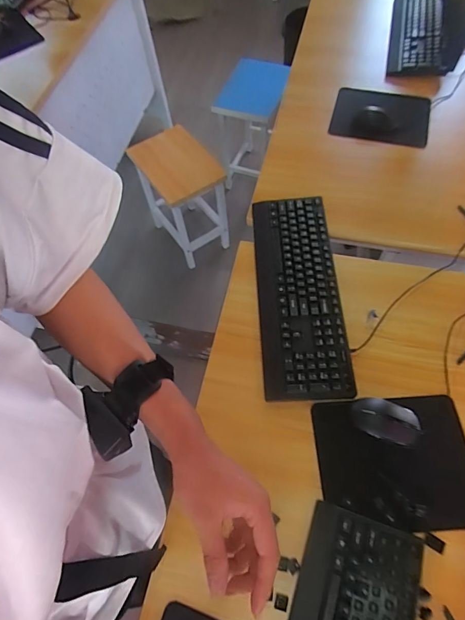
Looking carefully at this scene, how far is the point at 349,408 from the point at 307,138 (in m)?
0.668

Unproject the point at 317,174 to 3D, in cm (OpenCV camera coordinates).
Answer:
(19.3, -30.7, 88.9)

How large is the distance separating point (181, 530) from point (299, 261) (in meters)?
0.505

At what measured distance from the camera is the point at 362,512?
569 millimetres

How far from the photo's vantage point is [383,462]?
23.86 inches

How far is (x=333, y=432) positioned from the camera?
63.5cm

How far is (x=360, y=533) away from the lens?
1.814ft

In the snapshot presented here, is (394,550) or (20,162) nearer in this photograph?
(20,162)

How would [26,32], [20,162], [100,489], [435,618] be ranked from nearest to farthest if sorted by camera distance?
[20,162] → [100,489] → [435,618] → [26,32]

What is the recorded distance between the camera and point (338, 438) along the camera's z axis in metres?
0.631

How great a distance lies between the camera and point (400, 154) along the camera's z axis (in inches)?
36.51

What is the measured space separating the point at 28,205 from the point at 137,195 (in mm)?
1437

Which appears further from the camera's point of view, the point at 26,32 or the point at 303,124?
the point at 26,32

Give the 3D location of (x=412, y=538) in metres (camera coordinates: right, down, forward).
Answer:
(0.252, 0.321, 0.551)

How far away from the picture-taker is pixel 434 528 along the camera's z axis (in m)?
0.567

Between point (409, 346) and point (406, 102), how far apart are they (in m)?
0.672

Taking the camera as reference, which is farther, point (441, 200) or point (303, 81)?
point (303, 81)

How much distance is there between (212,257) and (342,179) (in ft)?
2.986

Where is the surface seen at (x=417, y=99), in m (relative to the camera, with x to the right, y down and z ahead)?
(0.468, -0.532, 0.989)

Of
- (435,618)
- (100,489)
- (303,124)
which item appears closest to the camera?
(100,489)

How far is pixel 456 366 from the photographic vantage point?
68.1cm

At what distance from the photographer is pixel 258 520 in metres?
0.324

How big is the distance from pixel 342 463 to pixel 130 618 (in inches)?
20.64
